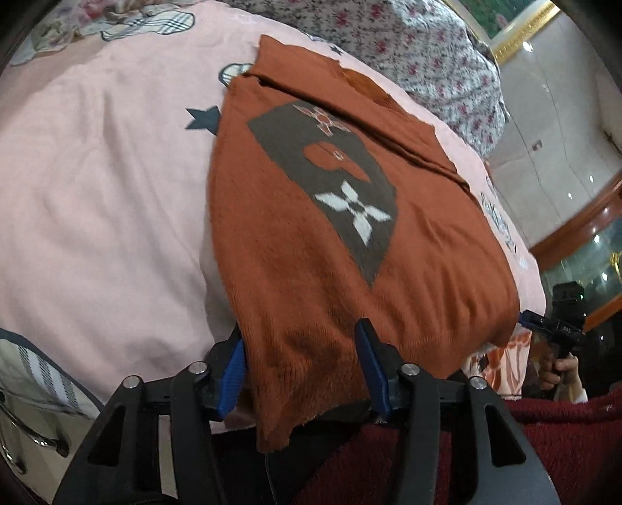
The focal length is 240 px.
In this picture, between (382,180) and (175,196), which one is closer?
(175,196)

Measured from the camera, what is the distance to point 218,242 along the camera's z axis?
11.7 cm

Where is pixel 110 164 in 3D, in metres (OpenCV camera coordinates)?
(-0.110, -0.055, 0.093)

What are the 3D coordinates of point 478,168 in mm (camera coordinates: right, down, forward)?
(630, -339, 661)

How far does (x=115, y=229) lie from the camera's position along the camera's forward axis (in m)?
0.088

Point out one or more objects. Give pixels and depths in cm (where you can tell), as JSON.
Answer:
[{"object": "orange sweater", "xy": [334, 233], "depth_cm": 15.0}, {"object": "pink bedsheet", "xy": [97, 187]}]

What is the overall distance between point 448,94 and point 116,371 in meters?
1.013

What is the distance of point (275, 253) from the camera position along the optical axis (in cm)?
13.1

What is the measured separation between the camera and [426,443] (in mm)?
43

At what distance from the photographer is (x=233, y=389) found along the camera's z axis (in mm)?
78

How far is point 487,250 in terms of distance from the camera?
0.293 m

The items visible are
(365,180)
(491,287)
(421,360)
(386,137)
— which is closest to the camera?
(421,360)

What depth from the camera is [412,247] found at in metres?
0.196

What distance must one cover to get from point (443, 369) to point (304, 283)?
190 mm

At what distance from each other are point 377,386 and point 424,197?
0.279m

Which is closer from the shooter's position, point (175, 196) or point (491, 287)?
point (175, 196)

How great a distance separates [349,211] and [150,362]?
154mm

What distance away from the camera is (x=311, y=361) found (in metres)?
0.118
